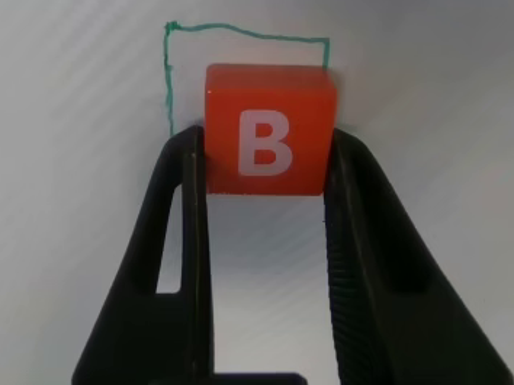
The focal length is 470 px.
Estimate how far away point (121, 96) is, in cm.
12.2
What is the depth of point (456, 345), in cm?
7.1
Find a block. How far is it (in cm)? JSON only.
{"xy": [269, 103], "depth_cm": 10.6}
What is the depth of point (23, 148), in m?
0.130
